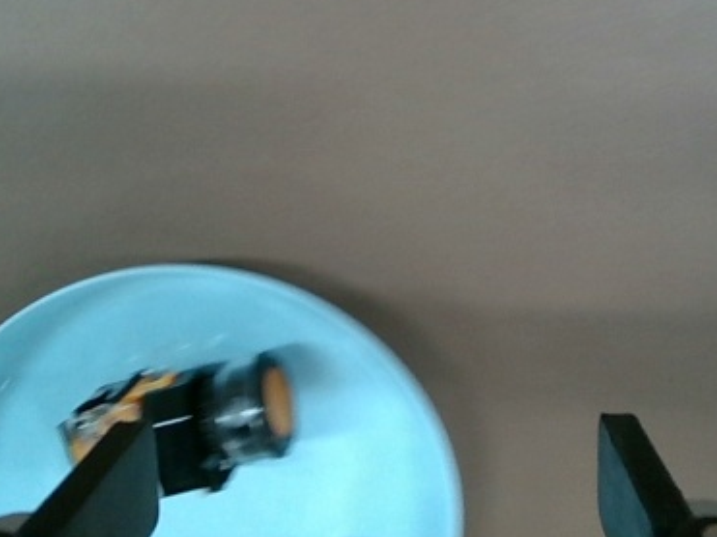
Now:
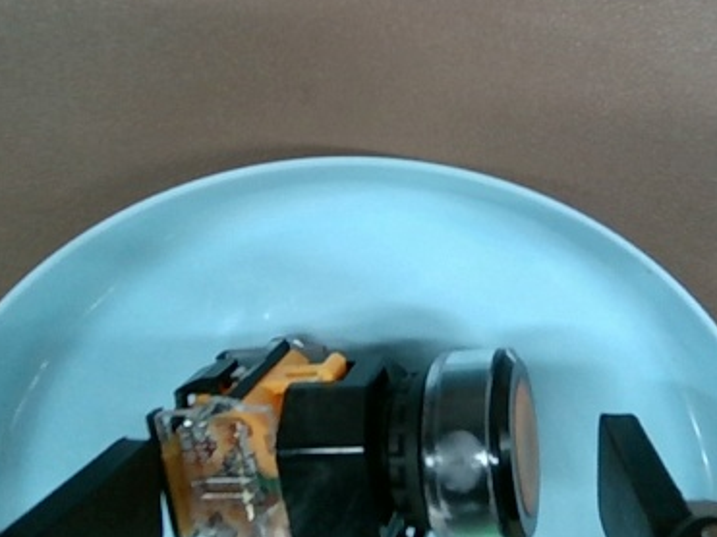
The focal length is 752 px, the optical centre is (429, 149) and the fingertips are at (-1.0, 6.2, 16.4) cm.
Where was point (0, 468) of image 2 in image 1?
out of view
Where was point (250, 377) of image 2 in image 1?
[119, 394]
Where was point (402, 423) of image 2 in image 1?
[205, 401]
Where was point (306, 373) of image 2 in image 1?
[154, 385]
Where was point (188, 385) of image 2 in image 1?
[81, 406]
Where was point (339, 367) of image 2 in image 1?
[171, 378]
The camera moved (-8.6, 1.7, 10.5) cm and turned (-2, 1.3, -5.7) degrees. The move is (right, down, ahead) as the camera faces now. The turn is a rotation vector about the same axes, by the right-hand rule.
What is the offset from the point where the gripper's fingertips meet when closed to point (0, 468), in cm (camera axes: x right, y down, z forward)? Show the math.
In image 1: out of view, so can't triangulate
Depth by eye ≈ 16.2 cm
Right of the camera = (x - centre x) * depth / focal length = (0 - 429) * 16.2 / 752 = -9.2 cm
Down from the camera = (y - centre y) * depth / focal length = (468 - 149) * 16.2 / 752 = 6.9 cm
Offset = (right, down, depth) - fingertips = (-9.2, 6.9, 16.2) - (-1.0, 6.2, 16.4) = (-8.2, 0.7, -0.2) cm
Would the fingertips close on that exact spot? no
